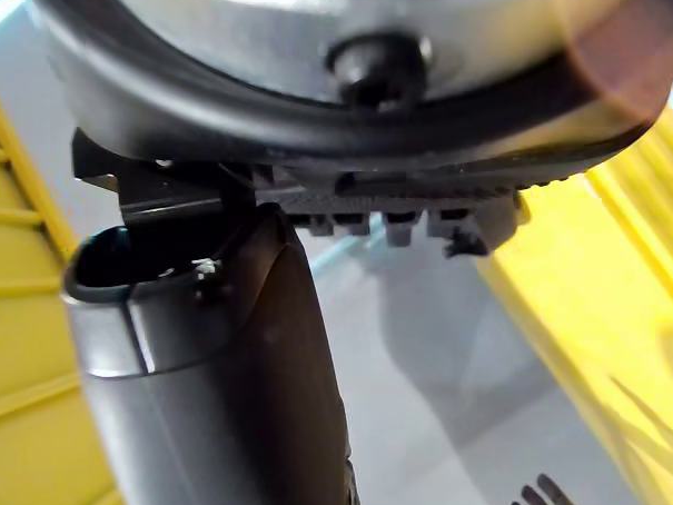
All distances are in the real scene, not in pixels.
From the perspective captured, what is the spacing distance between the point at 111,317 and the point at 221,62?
40 millimetres

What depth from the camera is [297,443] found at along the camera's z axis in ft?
0.20

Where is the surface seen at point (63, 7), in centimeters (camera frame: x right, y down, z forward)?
(-3.4, -3.1, 4.2)

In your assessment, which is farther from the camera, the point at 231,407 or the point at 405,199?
the point at 405,199

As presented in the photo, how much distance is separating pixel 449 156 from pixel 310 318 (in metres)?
0.04

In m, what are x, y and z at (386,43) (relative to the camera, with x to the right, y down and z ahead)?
(0.007, -0.030, 0.049)

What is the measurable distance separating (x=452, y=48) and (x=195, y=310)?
2.07 inches

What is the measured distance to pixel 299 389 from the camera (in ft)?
0.21

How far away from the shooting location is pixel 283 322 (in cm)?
6.0

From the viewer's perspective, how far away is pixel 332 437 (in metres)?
0.07

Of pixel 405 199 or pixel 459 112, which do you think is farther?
pixel 405 199

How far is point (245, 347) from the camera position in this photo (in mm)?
54

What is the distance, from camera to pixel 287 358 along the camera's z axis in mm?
61

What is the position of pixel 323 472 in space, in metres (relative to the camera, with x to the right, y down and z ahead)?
(-0.003, 0.045, 0.068)

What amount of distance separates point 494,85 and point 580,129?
0.02m

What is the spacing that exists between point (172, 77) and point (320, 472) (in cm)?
7.4

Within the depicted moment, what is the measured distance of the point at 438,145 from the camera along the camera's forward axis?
5.1cm

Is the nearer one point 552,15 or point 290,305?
point 552,15

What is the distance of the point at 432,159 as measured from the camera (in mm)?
55

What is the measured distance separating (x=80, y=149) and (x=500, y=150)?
0.260 ft

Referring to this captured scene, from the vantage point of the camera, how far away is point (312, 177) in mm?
66
